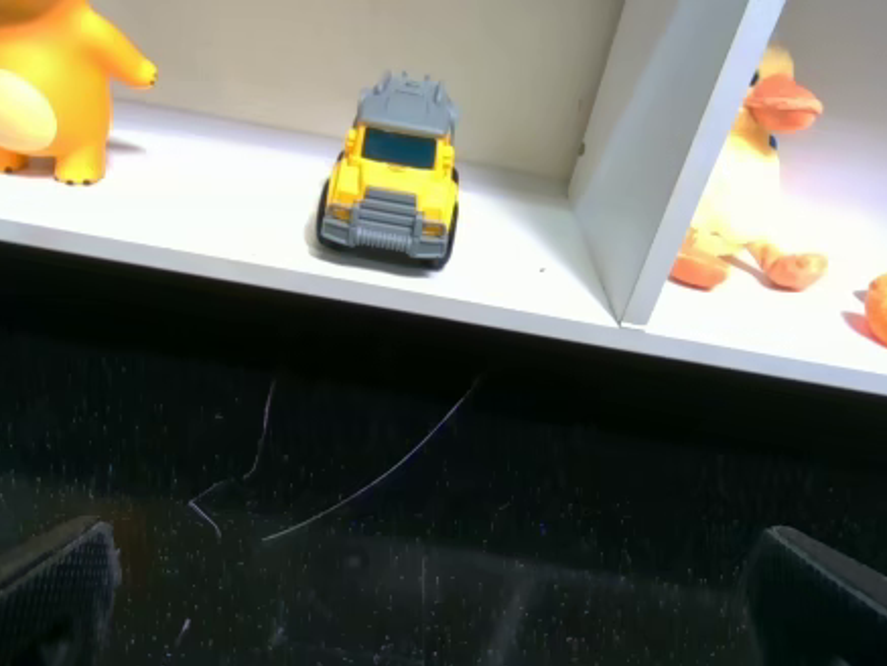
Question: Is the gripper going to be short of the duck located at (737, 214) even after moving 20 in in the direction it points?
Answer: No

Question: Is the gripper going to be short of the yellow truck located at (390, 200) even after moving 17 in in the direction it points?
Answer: No

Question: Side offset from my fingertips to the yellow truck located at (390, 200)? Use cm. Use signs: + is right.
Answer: -1.4

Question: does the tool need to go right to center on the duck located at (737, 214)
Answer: Yes

